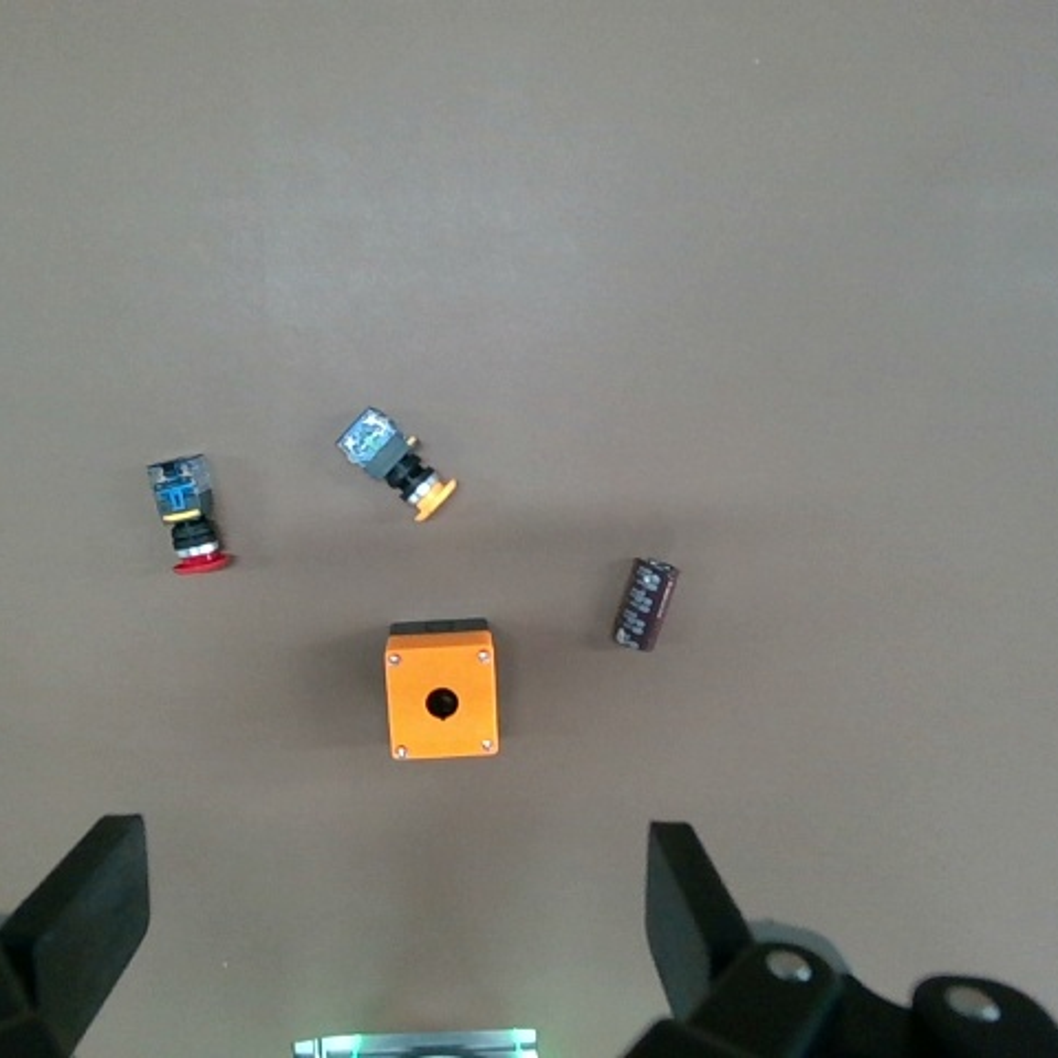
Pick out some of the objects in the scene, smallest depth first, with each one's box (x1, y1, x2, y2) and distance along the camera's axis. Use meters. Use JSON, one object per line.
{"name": "orange square box", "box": [384, 619, 498, 760], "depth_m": 0.561}
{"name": "small black relay", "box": [613, 558, 679, 650], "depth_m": 0.595}

